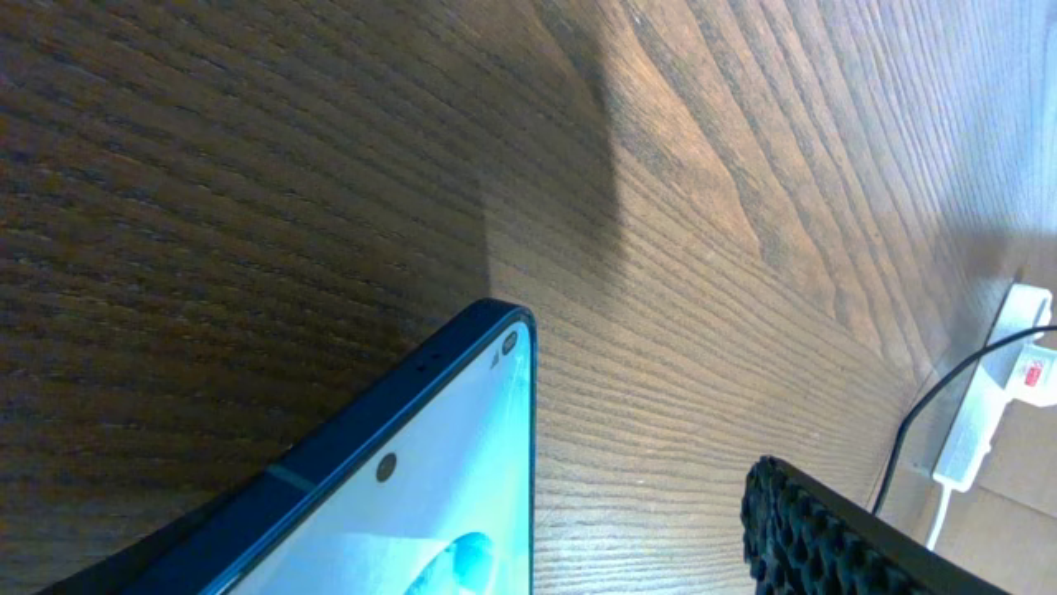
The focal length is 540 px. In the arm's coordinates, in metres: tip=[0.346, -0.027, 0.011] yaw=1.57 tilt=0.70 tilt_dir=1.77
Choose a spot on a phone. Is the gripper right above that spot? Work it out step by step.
Phone: at (387, 511)
Going straight down, the gripper lands at: (524, 485)
Gap right in the image ≈ -0.030 m
Gap up in the image ≈ 0.016 m (as if seen from straight overhead; perspective puts the point's pixel below the landing spot)
Image right, in the arm's axes = (cos(yaw), sin(yaw)) = (cos(1.57), sin(1.57)) = (0.001, 1.000)
Image up, in the arm's axes = (-sin(yaw), cos(yaw)) = (-1.000, 0.001)
Move = gap right × image right + gap up × image up = -0.030 × (0.001, 1.000) + 0.016 × (-1.000, 0.001) = (-0.016, -0.030) m
Target = tip + move = (0.346, -0.027) + (-0.016, -0.030) = (0.330, -0.057) m
Length of the move = √((-0.016)² + (-0.030)²) = 0.034 m
Lined up (within 0.02 m)? 0.034 ≥ 0.02, so no
